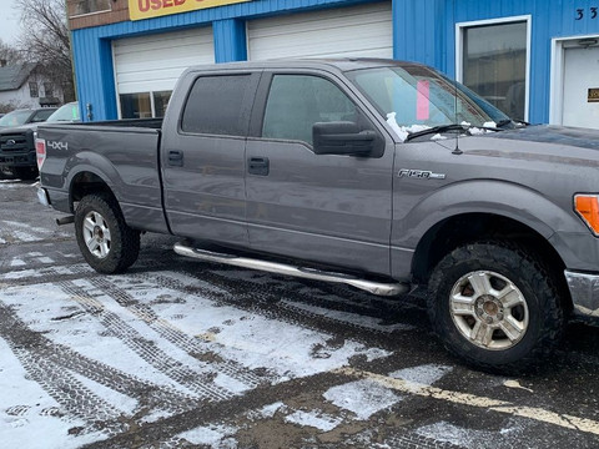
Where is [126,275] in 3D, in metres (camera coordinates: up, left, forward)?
(-0.50, 1.72, 6.39)

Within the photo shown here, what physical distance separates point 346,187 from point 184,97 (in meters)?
1.94

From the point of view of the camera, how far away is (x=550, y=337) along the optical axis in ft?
11.5

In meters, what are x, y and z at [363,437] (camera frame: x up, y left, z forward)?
(-1.06, -0.32, 3.14)

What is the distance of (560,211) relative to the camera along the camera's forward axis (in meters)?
3.35

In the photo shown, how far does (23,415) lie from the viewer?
351 centimetres

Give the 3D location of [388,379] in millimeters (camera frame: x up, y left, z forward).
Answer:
(-927, -533, 3756)

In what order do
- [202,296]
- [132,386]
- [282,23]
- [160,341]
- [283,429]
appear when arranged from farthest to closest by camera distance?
[282,23] → [202,296] → [160,341] → [132,386] → [283,429]

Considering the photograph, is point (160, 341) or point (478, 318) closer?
point (478, 318)

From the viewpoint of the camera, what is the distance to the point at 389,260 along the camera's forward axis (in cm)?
410

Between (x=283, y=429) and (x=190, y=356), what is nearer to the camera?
(x=283, y=429)

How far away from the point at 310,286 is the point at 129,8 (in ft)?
36.7

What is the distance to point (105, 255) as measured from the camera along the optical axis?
6312 mm

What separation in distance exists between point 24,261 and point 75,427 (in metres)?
4.36

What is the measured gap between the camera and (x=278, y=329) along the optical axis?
464 cm

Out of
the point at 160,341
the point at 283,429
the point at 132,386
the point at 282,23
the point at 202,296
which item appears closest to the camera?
the point at 283,429

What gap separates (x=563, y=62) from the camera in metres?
8.76

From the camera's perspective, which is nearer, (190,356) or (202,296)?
(190,356)

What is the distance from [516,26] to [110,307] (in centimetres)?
692

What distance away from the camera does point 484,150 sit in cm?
372

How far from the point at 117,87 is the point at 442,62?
30.8 feet

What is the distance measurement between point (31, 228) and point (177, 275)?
410 centimetres

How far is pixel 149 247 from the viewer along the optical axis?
7.69 meters
